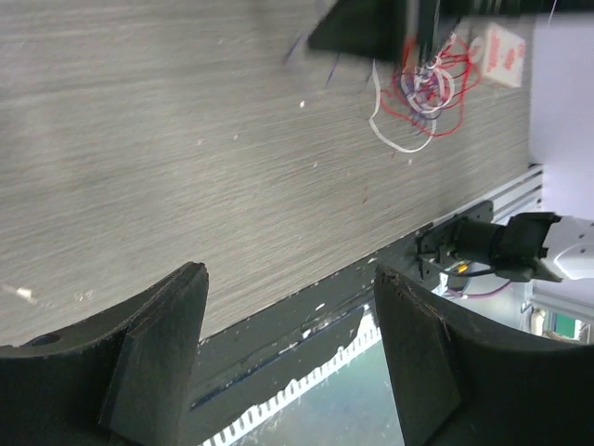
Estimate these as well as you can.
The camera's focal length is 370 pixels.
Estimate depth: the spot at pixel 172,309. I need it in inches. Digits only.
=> 4.1
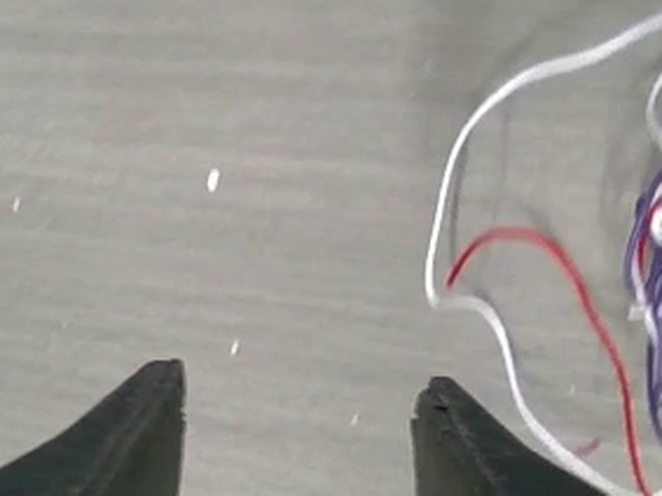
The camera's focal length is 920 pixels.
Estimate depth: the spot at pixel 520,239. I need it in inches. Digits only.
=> 11.0
